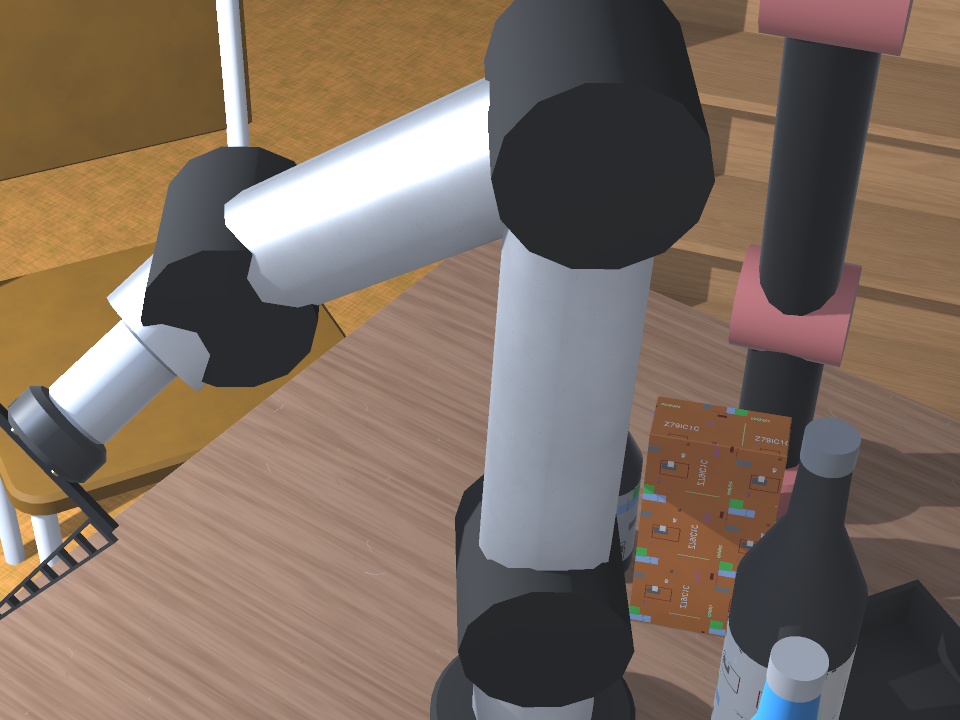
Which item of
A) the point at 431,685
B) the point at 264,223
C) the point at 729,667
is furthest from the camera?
the point at 431,685

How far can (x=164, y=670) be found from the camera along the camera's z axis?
1.129m

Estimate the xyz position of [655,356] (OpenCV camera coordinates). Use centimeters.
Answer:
(15.1, -0.3, 140.9)

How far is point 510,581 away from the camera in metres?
0.932

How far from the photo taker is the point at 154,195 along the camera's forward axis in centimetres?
306.1

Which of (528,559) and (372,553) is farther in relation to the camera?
(372,553)

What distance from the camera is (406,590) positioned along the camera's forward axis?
119.1cm

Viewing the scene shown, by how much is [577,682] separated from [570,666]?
0.050 feet

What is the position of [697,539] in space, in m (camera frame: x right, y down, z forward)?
(0.147, 0.121, 1.110)

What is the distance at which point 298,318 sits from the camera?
954mm

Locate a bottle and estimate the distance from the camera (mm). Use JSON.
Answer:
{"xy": [799, 580], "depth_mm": 913}

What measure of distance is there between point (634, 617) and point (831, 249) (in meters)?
0.296

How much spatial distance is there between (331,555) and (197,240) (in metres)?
0.358

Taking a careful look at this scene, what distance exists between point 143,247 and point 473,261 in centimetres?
76.2

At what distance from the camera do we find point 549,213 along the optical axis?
759mm

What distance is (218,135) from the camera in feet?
10.600

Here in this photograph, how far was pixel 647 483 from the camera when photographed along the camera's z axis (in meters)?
1.088

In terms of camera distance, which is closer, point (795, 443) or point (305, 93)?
point (795, 443)
